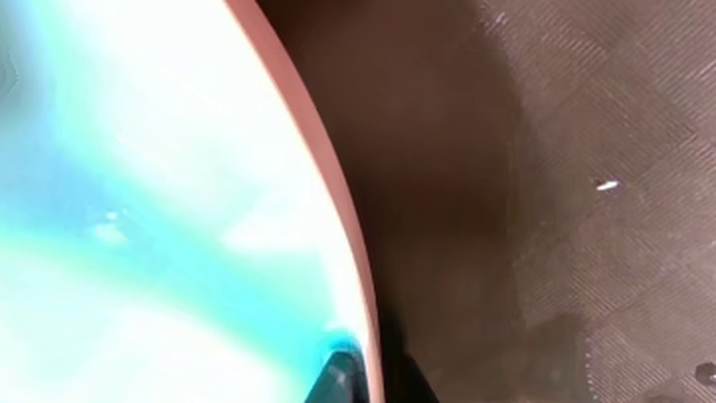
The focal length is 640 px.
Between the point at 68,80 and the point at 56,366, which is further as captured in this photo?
the point at 56,366

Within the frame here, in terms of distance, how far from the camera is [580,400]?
9.2 centimetres

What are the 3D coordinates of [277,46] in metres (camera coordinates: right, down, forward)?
(-0.010, -0.019, 0.079)

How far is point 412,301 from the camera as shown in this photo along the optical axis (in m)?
0.09

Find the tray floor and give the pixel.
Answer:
(697,91)

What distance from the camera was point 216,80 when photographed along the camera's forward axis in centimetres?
8.2

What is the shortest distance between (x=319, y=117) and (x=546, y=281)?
1.44 inches

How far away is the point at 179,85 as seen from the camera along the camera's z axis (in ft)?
0.28

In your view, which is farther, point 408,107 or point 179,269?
point 179,269

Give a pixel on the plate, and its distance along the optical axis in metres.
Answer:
(44, 190), 0.103 metres

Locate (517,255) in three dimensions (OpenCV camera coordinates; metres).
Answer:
(0.021, 0.007, 0.084)

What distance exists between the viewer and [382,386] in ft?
0.28

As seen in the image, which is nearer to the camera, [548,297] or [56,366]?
[548,297]

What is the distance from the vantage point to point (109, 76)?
0.288 feet

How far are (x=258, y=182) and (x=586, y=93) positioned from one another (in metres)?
0.04

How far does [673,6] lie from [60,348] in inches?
4.53

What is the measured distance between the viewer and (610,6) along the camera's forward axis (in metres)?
0.07

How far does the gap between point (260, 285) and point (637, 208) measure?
0.05 m

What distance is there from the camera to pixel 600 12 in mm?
66
